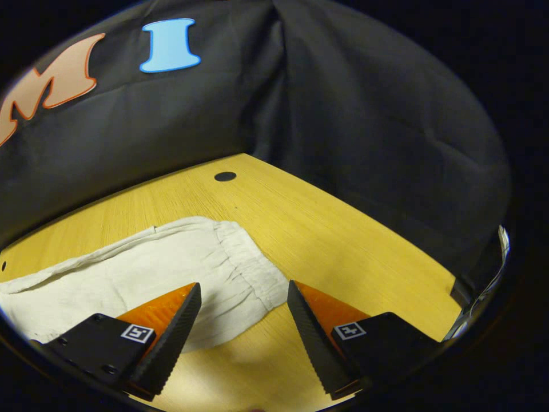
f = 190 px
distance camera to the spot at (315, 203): 34.5 centimeters
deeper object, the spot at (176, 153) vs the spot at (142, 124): The spot at (176, 153)
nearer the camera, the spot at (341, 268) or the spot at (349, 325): The spot at (349, 325)
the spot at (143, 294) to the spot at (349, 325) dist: 19.9 centimeters
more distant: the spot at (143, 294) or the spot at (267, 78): The spot at (267, 78)
